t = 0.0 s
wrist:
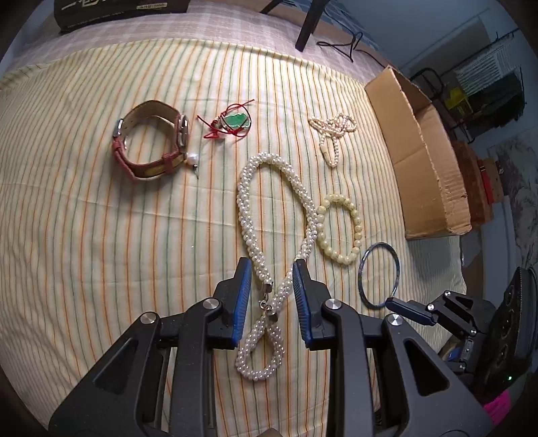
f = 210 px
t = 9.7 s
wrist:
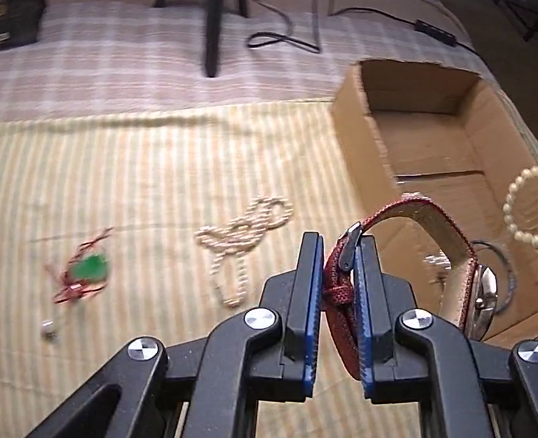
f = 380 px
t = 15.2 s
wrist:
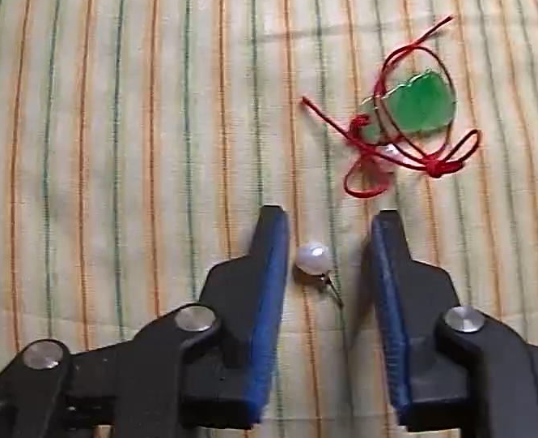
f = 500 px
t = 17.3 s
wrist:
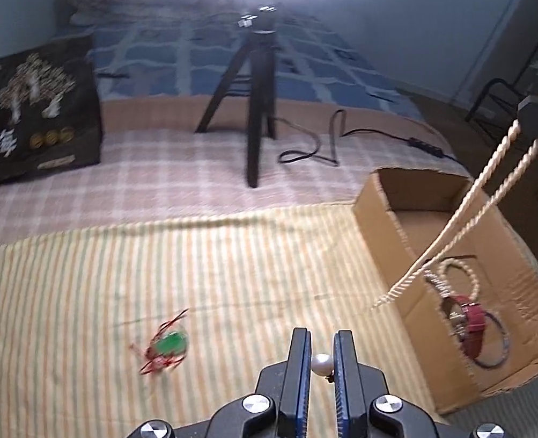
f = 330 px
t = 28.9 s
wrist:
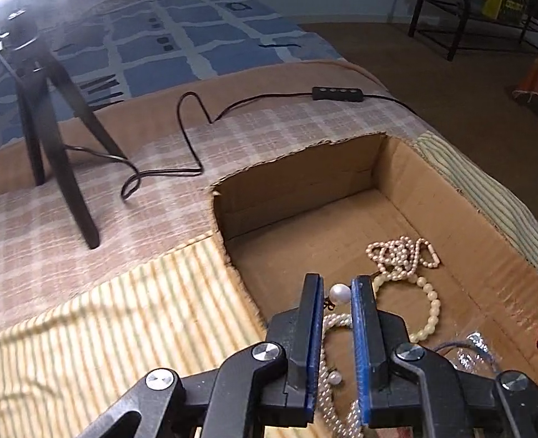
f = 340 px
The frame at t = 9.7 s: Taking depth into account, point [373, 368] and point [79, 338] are 207 millimetres apart.
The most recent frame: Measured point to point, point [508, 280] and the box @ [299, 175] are 181 millimetres apart.
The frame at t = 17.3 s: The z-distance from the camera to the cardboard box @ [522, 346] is 275 millimetres.
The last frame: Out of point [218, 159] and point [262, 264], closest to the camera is point [262, 264].
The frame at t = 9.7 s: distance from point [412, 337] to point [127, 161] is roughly 250 millimetres
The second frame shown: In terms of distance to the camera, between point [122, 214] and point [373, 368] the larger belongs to point [122, 214].
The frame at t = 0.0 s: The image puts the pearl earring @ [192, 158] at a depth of 136 millimetres.
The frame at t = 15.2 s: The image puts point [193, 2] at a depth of 126 millimetres.
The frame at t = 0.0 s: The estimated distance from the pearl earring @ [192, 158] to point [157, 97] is 72 millimetres.
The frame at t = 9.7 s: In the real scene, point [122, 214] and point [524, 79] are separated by 1496 millimetres, point to point.
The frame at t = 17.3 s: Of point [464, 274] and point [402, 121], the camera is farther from point [402, 121].
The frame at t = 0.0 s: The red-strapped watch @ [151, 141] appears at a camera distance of 129 millimetres.
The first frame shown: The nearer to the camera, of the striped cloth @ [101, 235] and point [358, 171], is the striped cloth @ [101, 235].
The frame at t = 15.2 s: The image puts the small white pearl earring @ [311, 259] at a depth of 125 millimetres.
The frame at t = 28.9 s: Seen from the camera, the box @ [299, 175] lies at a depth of 263 millimetres.
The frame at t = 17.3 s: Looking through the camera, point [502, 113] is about 1880 millimetres away.
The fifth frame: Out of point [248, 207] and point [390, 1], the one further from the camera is point [390, 1].
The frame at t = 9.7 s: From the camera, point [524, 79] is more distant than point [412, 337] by 1073 millimetres.
